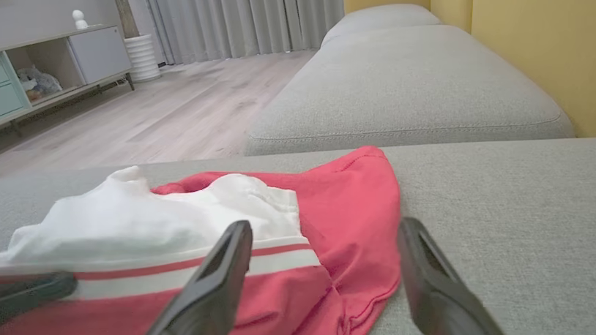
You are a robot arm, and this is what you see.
Question: What distance is the surface at 127,260 from the camera at?
A. 26.1cm
B. 16.5cm
Answer: B

Question: Which one is farther, camera-wise: the surface at 190,134 or the surface at 330,183?
A. the surface at 190,134
B. the surface at 330,183
Answer: A

Question: Determine whether the surface at 61,165 or the surface at 132,77 is closer to the camera.
A. the surface at 61,165
B. the surface at 132,77
Answer: A

Question: Report the depth value at the surface at 591,221.
A. 2.4cm
B. 10.9cm
C. 5.1cm
D. 23.3cm
Answer: D

Question: The surface at 330,183 and the surface at 61,165: distance?
A. 176.3cm
B. 523.2cm
C. 303.7cm
Answer: A

